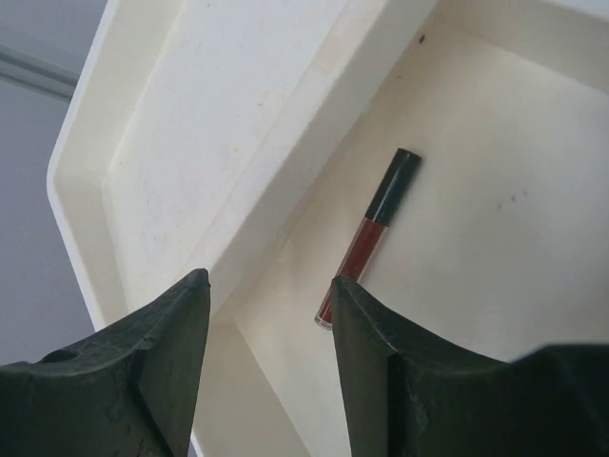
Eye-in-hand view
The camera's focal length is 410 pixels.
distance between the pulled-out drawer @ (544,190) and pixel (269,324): 17.5 cm
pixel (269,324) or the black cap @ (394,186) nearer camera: the black cap @ (394,186)
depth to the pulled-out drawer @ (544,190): 17.4 cm
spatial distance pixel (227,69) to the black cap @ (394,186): 10.4 cm
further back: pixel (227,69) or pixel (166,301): pixel (227,69)
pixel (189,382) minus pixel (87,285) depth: -14.4 cm
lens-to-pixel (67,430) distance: 5.2 cm
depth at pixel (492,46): 19.5 cm
